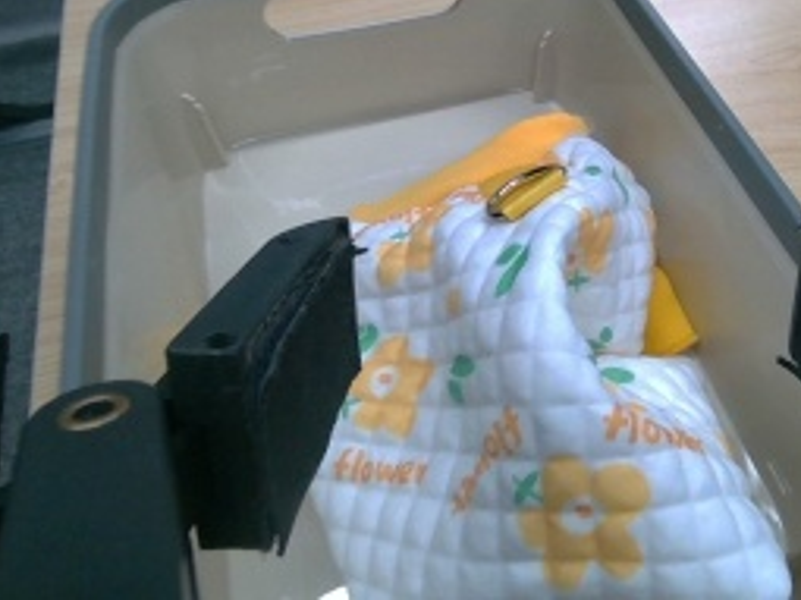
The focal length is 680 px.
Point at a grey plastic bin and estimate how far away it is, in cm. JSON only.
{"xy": [268, 117], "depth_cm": 30.9}
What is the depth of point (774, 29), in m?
0.391
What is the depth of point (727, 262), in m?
0.227
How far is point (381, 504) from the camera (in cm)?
17.7
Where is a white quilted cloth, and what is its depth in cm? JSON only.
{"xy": [532, 475], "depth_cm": 14.5}
